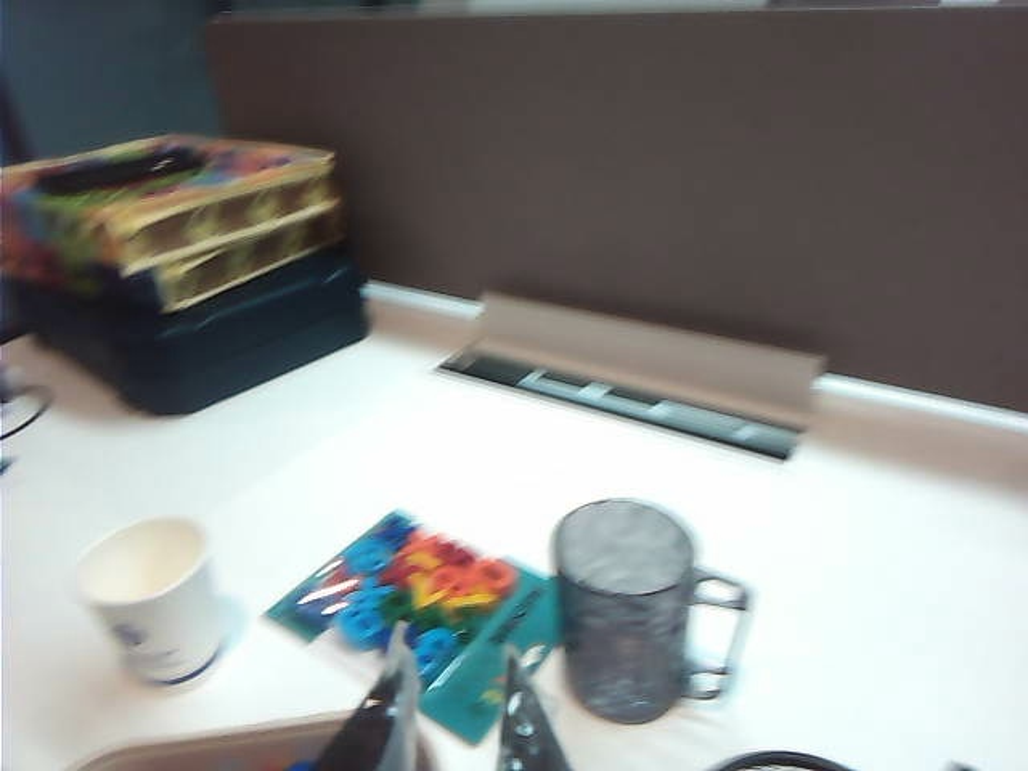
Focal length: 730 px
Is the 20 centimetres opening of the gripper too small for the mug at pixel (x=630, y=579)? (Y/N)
N
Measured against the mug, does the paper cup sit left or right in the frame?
left
